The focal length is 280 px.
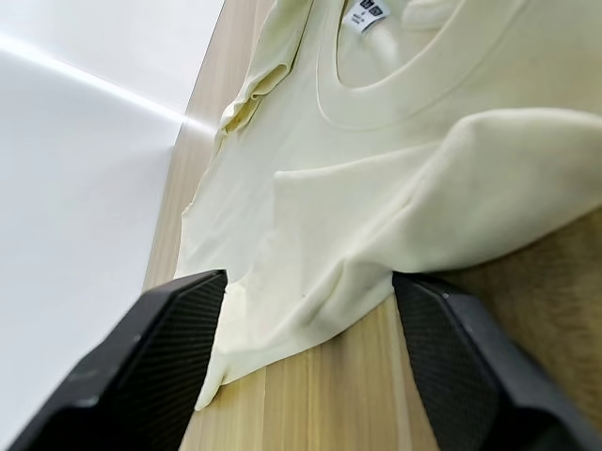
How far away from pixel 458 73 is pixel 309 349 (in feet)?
0.424

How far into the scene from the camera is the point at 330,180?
12.7 centimetres

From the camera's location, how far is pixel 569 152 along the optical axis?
6.4cm

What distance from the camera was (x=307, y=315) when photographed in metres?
0.122

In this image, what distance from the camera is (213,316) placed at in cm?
9.0

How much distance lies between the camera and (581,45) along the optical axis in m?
0.072

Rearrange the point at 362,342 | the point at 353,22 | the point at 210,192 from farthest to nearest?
the point at 210,192 → the point at 353,22 → the point at 362,342

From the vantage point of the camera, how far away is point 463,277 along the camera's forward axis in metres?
0.079

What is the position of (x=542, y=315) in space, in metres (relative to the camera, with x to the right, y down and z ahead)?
(0.061, 0.019, 0.074)

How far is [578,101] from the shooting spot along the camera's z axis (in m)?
0.071

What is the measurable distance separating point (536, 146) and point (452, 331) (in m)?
0.047

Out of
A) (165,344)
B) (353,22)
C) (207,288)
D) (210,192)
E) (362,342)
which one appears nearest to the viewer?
(165,344)

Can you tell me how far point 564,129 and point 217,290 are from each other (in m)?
0.101

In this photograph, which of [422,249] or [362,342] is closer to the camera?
[422,249]

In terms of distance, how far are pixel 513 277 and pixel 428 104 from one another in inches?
2.67

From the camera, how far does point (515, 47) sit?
0.084 metres

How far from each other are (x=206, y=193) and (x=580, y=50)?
1.161ft

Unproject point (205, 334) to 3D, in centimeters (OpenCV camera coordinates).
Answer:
(-3.0, 2.7, 8.5)

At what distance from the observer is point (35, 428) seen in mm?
43

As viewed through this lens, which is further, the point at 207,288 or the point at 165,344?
the point at 207,288

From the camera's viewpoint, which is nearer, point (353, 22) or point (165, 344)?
point (165, 344)

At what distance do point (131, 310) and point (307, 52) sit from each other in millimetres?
222

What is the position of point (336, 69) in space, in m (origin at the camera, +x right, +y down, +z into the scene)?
(0.017, -0.100, 0.164)
